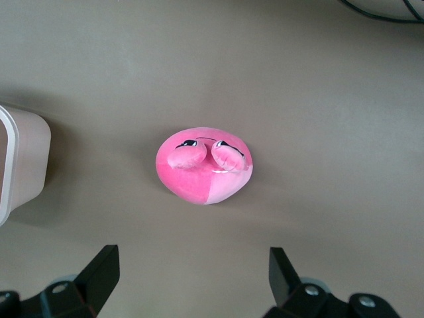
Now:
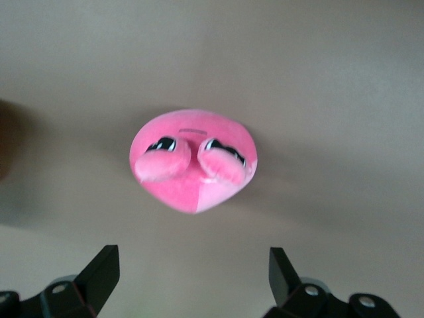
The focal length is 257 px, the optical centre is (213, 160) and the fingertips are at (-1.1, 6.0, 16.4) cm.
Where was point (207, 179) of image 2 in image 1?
[217, 170]
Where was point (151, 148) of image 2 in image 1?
[179, 146]
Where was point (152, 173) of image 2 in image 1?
[181, 160]
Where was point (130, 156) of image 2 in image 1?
[157, 160]
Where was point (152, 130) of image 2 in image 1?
[176, 139]
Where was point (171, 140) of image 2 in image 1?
[193, 141]
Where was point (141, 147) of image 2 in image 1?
[168, 149]
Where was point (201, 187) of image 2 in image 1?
[212, 176]
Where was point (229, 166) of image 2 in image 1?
[234, 155]
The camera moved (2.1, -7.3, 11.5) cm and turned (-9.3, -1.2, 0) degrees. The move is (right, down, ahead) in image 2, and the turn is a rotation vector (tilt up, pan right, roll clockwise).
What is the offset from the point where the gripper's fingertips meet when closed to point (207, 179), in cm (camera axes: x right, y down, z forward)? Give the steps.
Match in image 1: (217, 170)
Lens distortion: small
Without the rotation = (217, 170) rotated by (9.3, 1.2, 0) degrees = (222, 128)
Parallax in y = 128 - 179 = -51 px
Pixels from centre = 128 - 160 = -32 px
Depth = (focal length × move down - pixels from centre × move ahead) / parallax = (257 × (-7.3) - (-32) × 11.5) / (-51) = (-1876.1 - (-368)) / (-51) = -1508.1 / (-51) = 29.6 cm
Right of the camera = (x - centre x) × depth / focal length = (207 - 213) × 29.6 / 257 = -0.7 cm
Down from the camera = (y - centre y) × depth / focal length = (179 - 160) × 29.6 / 257 = 2.2 cm
From the fingertips = (right, down, depth) - fingertips = (-0.7, 2.2, 29.6) - (-1.1, 6.0, 16.4) = (0.4, -3.8, 13.2) cm
Between the fingers? no
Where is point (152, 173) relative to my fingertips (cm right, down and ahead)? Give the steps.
Match in image 1: (181, 160)
Lens distortion: small
Without the rotation = (181, 160) rotated by (9.3, 1.2, 0) degrees = (186, 118)
Parallax in y = 118 - 173 = -55 px
Pixels from centre = 118 - 160 = -42 px
Depth = (focal length × move down - pixels from centre × move ahead) / parallax = (257 × (-7.3) - (-42) × 11.5) / (-55) = (-1876.1 - (-483)) / (-55) = -1393.1 / (-55) = 25.3 cm
Right of the camera = (x - centre x) × depth / focal length = (152 - 213) × 25.3 / 257 = -6.0 cm
Down from the camera = (y - centre y) × depth / focal length = (173 - 160) × 25.3 / 257 = 1.3 cm
From the fingertips = (right, down, depth) - fingertips = (-6.0, 1.3, 25.3) - (-1.1, 6.0, 16.4) = (-4.9, -4.7, 8.9) cm
Between the fingers? no
